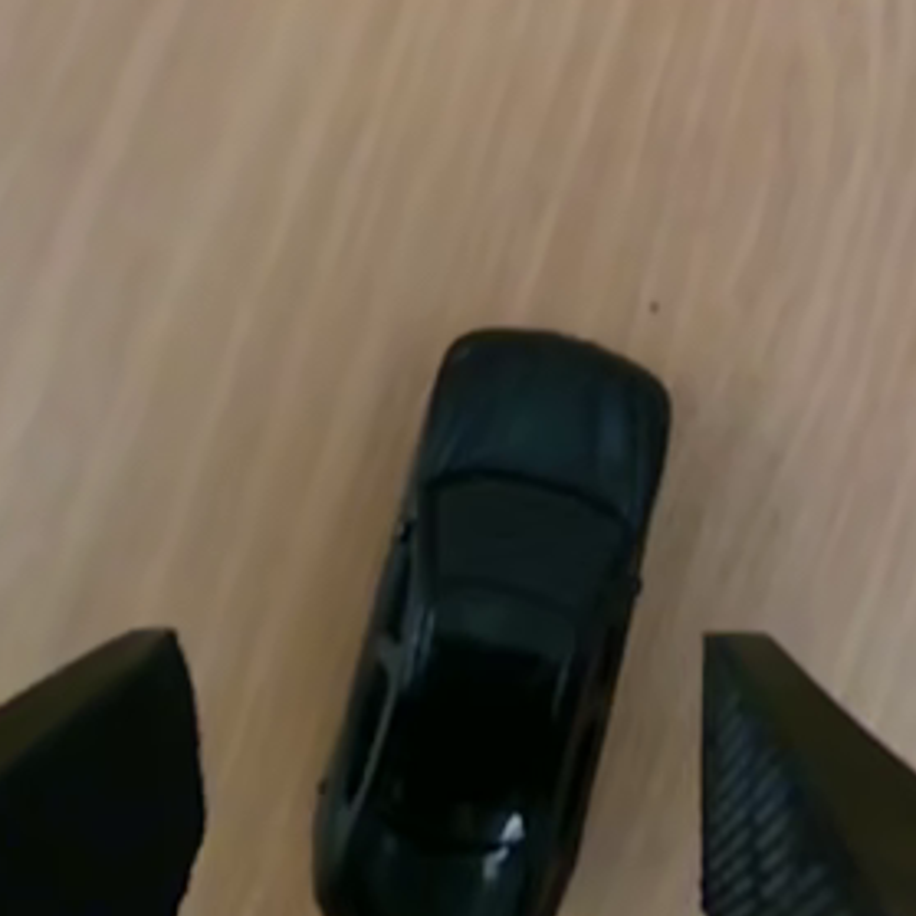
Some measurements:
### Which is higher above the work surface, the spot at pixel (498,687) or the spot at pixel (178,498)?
The spot at pixel (498,687).

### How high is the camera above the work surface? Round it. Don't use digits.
Sixteen centimetres.

